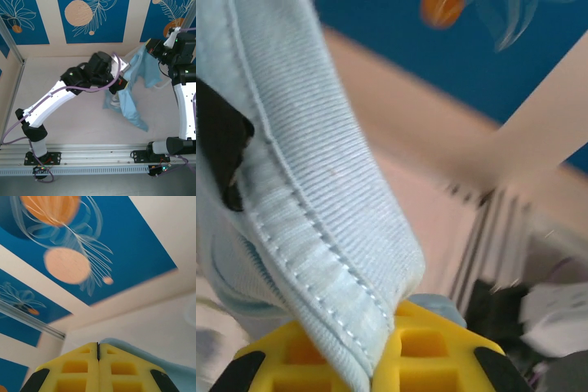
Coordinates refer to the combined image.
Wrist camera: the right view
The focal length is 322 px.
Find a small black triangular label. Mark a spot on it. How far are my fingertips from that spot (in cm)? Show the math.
Where the fingertips would meet: pixel (369, 315), depth: about 9.4 cm
Small black triangular label: pixel (221, 139), depth: about 6.0 cm
Ahead = object depth - fingertip depth = 6.0 - 9.4 = -3.4 cm
Right of the fingertips: about -2.8 cm
Down from the fingertips: about -4.5 cm
Total distance = sqrt(ahead^2 + right^2 + down^2) = sqrt((-3.4)^2 + (-2.8)^2 + (-4.5)^2) = 6.3 cm
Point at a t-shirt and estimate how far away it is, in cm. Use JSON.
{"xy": [315, 221], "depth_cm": 6.2}
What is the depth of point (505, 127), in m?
0.559
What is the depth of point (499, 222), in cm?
61.7
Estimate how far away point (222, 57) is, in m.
0.065
